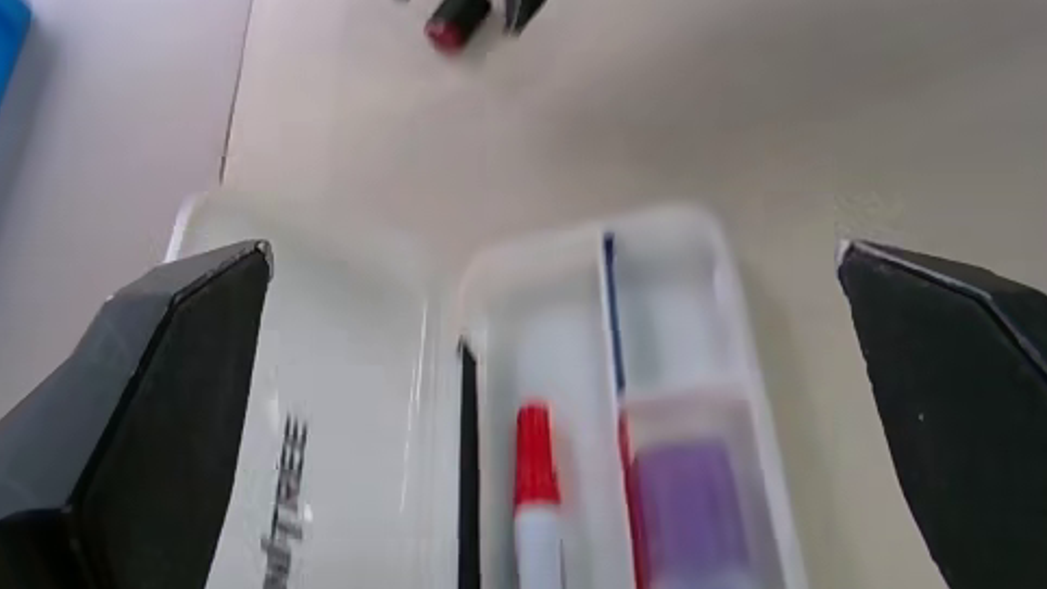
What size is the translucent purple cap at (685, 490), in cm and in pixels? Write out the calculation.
True size ≈ 3.2 cm
Edge pixels: (678, 445), (700, 573)
Size in pixels = √((700 - 678)² + (573 - 445)²) = 130 px
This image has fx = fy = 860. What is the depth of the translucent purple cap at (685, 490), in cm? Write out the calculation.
Depth = focal length · true size / size in pixels = 860 · 3.2 / 130 = 21.2 cm
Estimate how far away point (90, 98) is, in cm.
47.9
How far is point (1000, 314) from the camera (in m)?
0.07
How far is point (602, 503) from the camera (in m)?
0.23
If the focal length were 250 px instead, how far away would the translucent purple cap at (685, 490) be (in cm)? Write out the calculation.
Depth = focal length · true size / size in pixels = 250 · 3.2 / 130 = 6.2 cm
